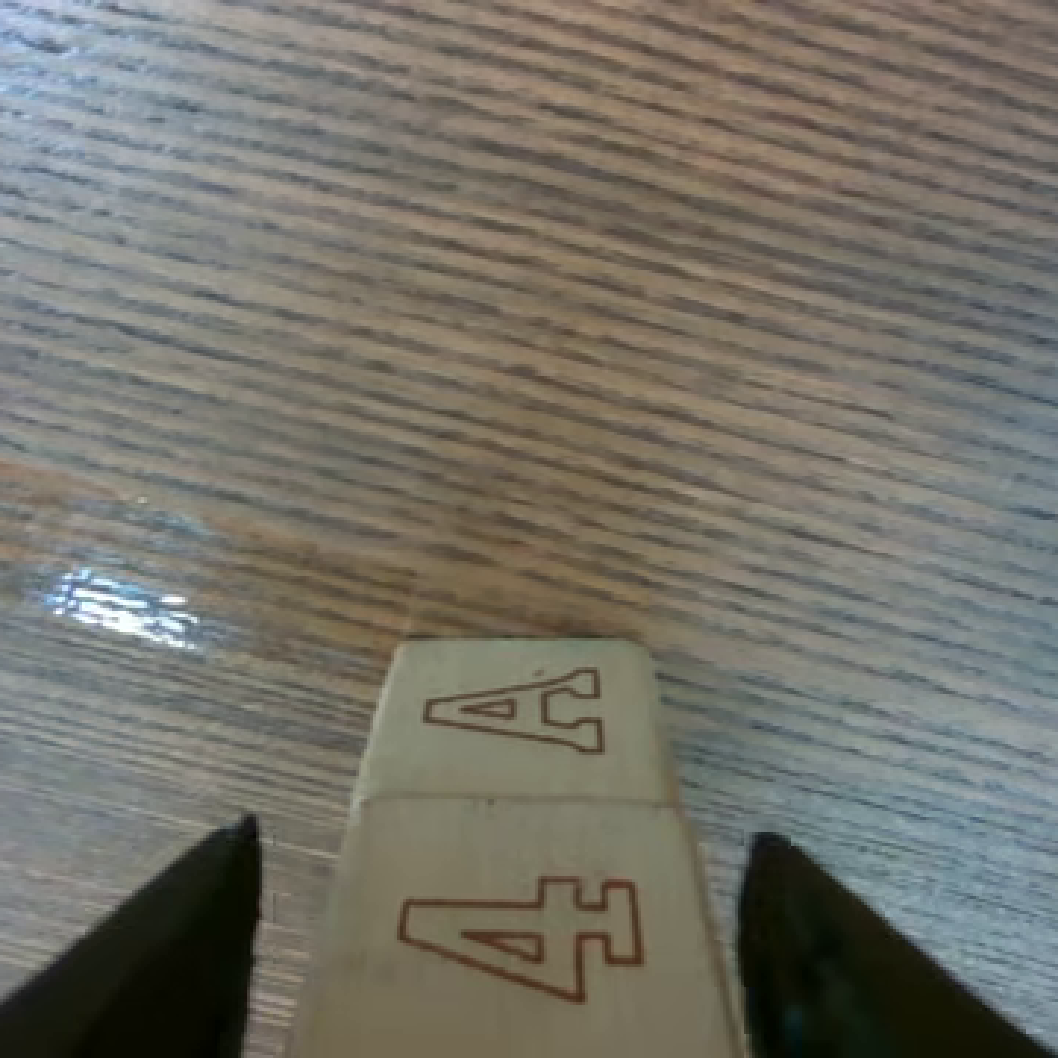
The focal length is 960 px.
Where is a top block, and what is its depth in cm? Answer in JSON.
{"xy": [518, 718], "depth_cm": 9.6}
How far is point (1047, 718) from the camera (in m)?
0.113
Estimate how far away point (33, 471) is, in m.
0.107
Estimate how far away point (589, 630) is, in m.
0.112
